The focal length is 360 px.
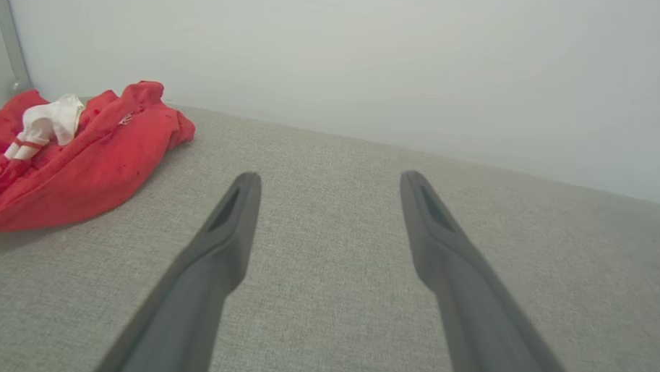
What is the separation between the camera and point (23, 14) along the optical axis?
0.64 meters

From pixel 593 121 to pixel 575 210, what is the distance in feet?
1.02

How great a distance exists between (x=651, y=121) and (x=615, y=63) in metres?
0.14

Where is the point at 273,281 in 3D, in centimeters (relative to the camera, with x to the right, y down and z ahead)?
(-4.0, 6.8, 25.9)

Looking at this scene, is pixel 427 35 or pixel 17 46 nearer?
pixel 427 35

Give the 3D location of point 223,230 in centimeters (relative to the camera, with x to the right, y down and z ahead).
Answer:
(-2.5, 1.0, 8.5)

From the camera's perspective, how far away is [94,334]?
8.41 inches

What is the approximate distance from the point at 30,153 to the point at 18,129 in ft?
0.34

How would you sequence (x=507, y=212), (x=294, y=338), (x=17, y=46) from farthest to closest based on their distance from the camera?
(x=17, y=46), (x=507, y=212), (x=294, y=338)

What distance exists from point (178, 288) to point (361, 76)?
1.925 feet

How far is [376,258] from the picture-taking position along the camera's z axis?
0.29 metres

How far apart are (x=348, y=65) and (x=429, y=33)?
0.14m

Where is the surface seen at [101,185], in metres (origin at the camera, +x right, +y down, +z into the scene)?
(-0.175, -0.001, 0.274)

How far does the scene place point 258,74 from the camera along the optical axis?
2.090 feet

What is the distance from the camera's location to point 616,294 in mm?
296

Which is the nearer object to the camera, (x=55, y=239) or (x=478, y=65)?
(x=55, y=239)

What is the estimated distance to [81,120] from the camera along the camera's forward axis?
0.31 m

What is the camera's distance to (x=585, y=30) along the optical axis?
52.3 centimetres

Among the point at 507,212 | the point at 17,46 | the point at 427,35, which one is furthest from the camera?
the point at 17,46

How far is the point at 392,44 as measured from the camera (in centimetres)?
57.5

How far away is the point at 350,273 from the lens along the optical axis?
0.27m

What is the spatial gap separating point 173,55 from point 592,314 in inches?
27.81
